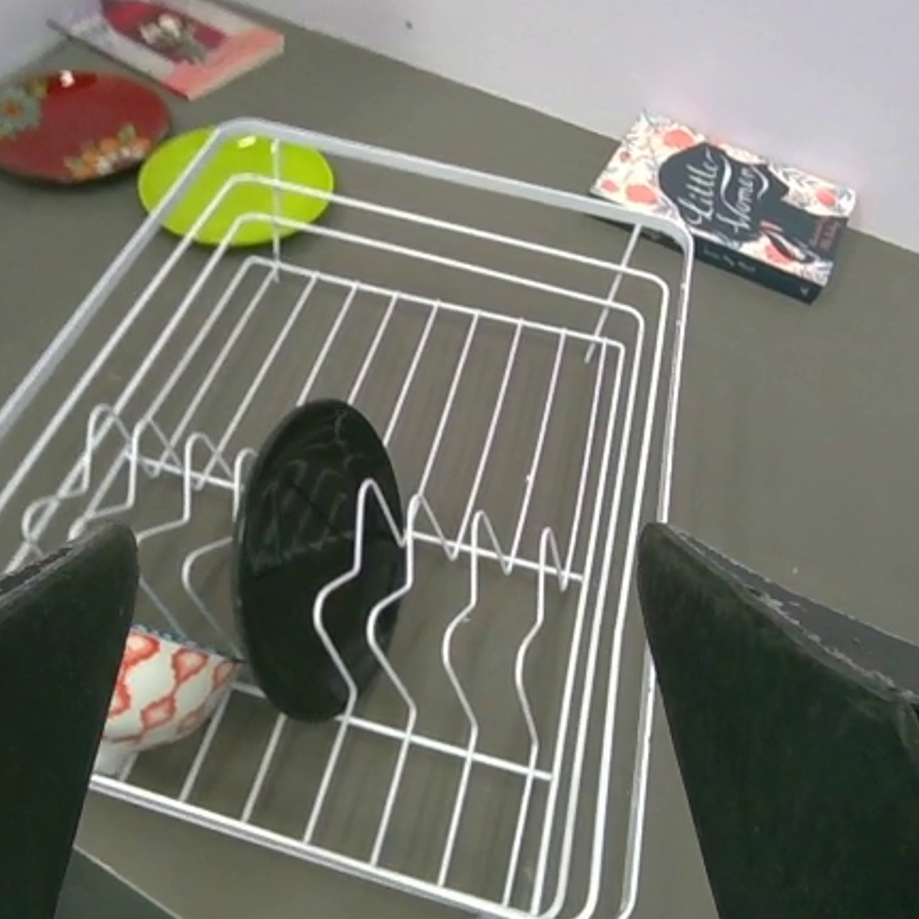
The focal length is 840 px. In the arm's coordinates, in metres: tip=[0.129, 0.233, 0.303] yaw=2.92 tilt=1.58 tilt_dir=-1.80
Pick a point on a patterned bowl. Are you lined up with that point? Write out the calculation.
Patterned bowl: at (173, 685)
Going straight down, the gripper lands at: (338, 899)
Offset right in the picture ~ -0.069 m
Offset up in the picture ~ 0.053 m
Picture right, in the arm's axes = (cos(yaw), sin(yaw)) = (cos(2.92), sin(2.92)) = (-0.976, 0.220)
Picture up, in the arm's axes = (-sin(yaw), cos(yaw)) = (-0.220, -0.976)
Move = offset right * picture right + offset up * picture up = -0.069 * (-0.976, 0.220) + 0.053 * (-0.220, -0.976) = (0.056, -0.067) m
New position = tip + move = (0.129, 0.233) + (0.056, -0.067) = (0.185, 0.166) m
Distance to move = sqrt(0.056**2 + (-0.067)**2) = 0.087 m
Lined up (within 0.02 m)? 0.087 >= 0.02, so no
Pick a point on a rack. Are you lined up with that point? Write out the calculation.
Rack: at (508, 361)
Going straight down, the gripper lands at: (338, 899)
Offset right in the picture ~ 0.102 m
Offset up in the picture ~ 0.330 m
Picture right, in the arm's axes = (cos(yaw), sin(yaw)) = (cos(2.92), sin(2.92)) = (-0.976, 0.220)
Picture up, in the arm's axes = (-sin(yaw), cos(yaw)) = (-0.220, -0.976)
Move = offset right * picture right + offset up * picture up = 0.102 * (-0.976, 0.220) + 0.330 * (-0.220, -0.976) = (-0.172, -0.300) m
New position = tip + move = (0.129, 0.233) + (-0.172, -0.300) = (-0.043, -0.067) m
Distance to move = sqrt((-0.172)**2 + (-0.300)**2) = 0.346 m
Lined up (within 0.02 m)? 0.346 >= 0.02, so no
